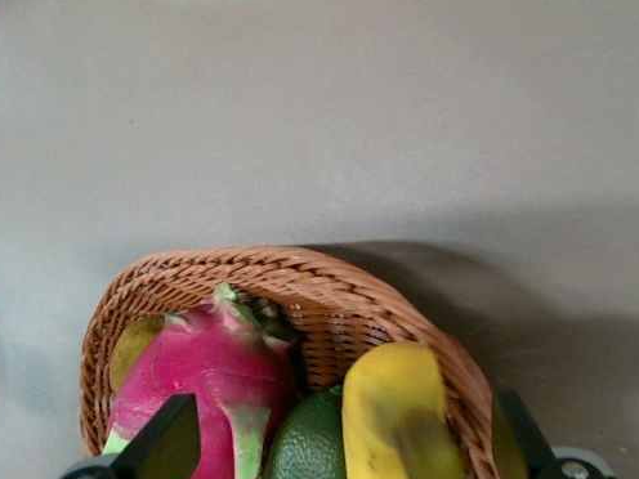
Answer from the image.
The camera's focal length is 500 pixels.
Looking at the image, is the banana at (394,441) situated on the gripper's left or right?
Right, judging by the image.
